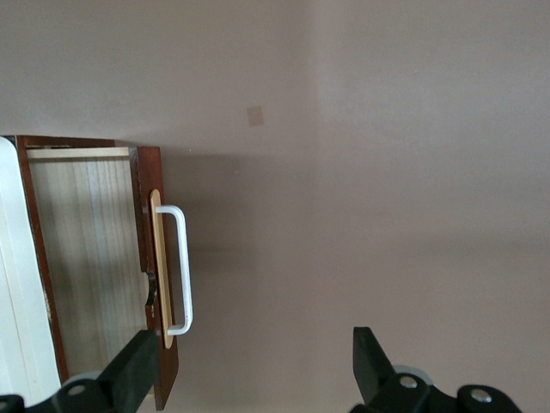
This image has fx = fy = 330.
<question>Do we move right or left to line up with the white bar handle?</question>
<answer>left</answer>
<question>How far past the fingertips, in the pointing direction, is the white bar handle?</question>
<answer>around 24.7cm</answer>
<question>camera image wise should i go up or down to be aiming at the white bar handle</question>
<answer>down</answer>
